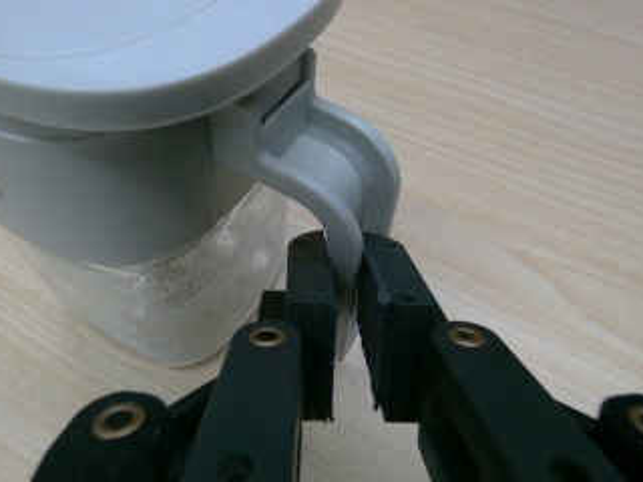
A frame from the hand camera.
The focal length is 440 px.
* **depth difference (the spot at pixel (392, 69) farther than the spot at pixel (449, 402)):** 19.6 cm.
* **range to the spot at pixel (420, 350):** 7.6 cm.
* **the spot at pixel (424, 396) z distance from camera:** 7.7 cm.
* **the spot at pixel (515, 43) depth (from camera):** 29.1 cm.
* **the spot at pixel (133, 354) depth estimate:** 14.8 cm.
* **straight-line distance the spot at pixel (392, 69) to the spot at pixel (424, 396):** 22.6 cm.
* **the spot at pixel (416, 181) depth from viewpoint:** 20.9 cm.
